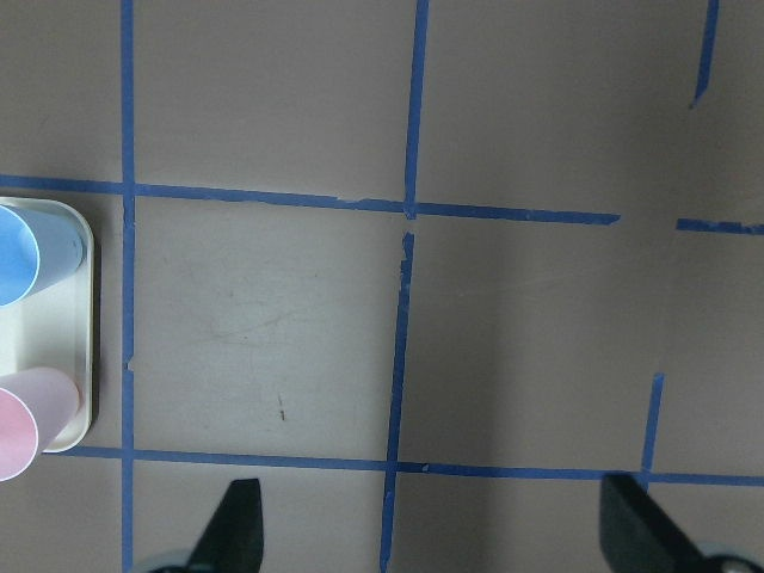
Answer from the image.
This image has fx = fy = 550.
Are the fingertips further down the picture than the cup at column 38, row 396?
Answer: Yes.
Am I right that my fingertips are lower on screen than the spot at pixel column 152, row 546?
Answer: No.
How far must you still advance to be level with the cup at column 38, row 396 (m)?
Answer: ~0.263 meters.
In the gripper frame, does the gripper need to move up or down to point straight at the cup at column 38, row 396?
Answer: Down.
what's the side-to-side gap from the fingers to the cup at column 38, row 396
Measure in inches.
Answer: 11.2 inches left.
